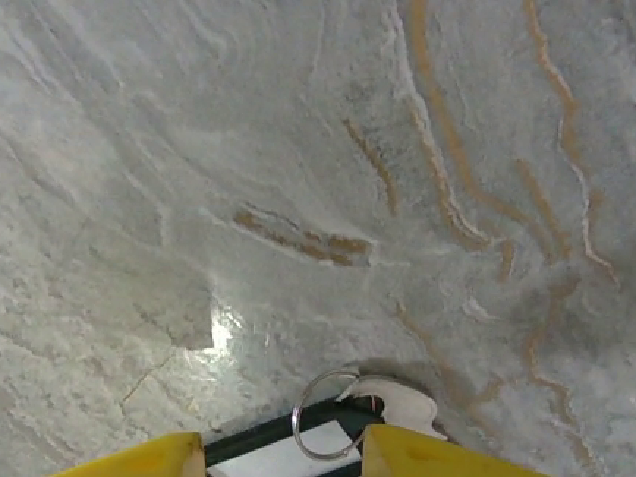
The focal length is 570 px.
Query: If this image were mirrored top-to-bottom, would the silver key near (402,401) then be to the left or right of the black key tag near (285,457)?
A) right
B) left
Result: A
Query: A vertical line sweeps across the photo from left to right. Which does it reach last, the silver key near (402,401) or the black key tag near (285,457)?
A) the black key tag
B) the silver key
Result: B
